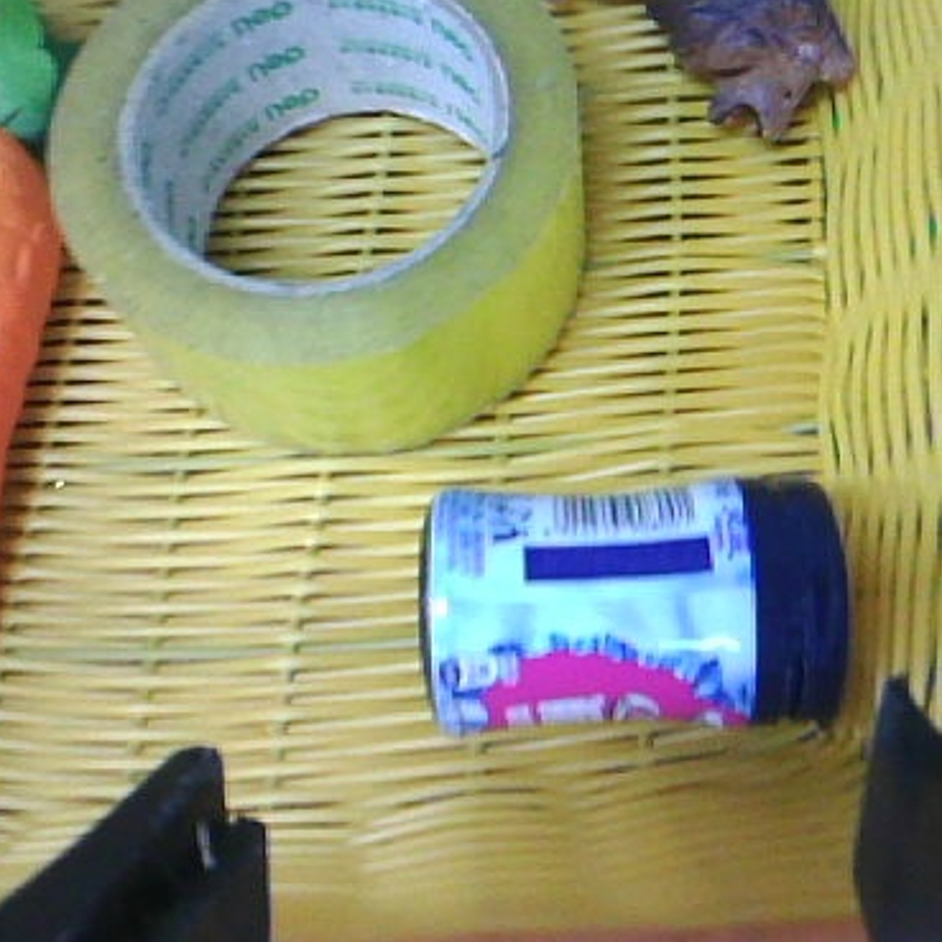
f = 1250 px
tool tip to the tape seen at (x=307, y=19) along axis (centimetres)	20.8
fingertip-to-yellow woven basket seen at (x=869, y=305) distance (centimetres)	19.7
sideways and up-down TCP shift to the tape (centimetres; positive means right and down)	-5.5, -6.9
